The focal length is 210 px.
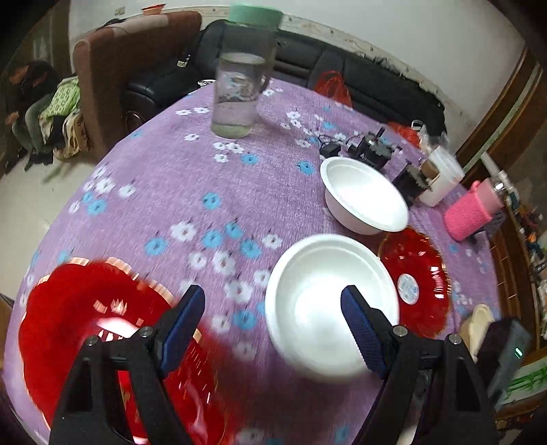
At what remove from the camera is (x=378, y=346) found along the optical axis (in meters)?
0.066

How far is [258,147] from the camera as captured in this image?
302 millimetres

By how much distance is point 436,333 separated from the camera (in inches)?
7.41

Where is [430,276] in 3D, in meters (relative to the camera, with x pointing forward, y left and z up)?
(0.244, -0.234, -0.068)

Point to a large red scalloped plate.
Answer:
(85,325)

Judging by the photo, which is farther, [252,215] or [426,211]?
[426,211]

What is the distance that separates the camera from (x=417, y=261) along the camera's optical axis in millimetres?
257

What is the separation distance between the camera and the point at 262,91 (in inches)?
10.18

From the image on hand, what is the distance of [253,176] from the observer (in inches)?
10.54

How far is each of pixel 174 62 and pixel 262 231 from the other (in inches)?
56.62

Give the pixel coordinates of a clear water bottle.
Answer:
(243, 86)

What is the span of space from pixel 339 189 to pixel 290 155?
9.3cm

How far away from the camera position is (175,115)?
0.961 feet

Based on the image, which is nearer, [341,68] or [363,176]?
[363,176]

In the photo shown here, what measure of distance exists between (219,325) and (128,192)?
18.4 cm

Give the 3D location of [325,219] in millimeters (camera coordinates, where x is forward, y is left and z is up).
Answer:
(260, -66, 14)

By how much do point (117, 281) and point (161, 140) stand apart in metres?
0.222

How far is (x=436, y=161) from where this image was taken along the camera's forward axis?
0.971 ft

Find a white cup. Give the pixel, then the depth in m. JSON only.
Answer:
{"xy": [441, 181], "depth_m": 0.300}

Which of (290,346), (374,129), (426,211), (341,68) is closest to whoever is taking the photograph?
(290,346)

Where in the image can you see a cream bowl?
(475, 329)

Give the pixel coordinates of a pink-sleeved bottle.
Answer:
(472,212)
